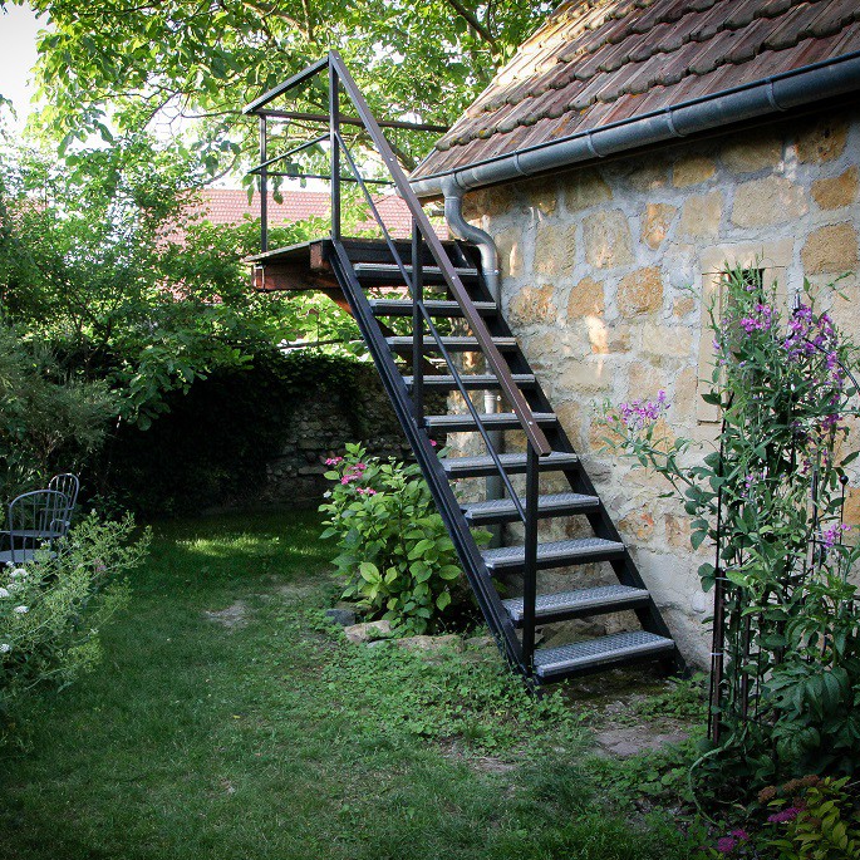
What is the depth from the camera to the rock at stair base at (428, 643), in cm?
463.3
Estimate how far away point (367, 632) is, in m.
4.961
